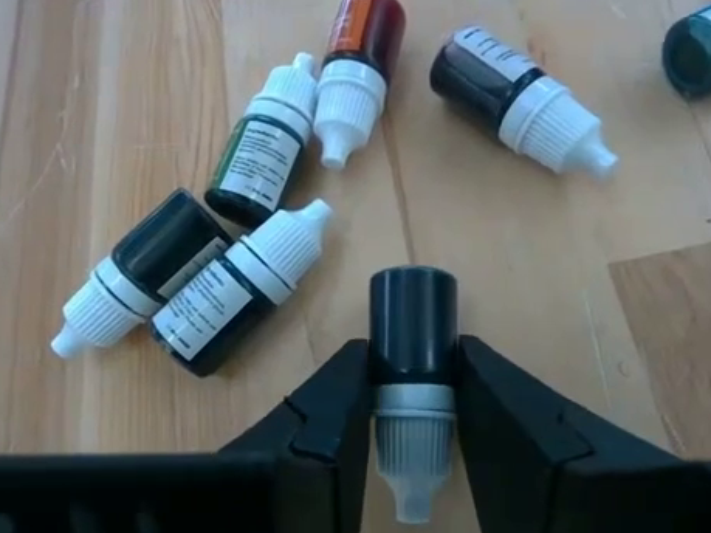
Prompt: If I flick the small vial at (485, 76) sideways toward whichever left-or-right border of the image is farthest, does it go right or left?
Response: Left

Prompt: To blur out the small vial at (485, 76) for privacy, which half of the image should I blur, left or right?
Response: Right

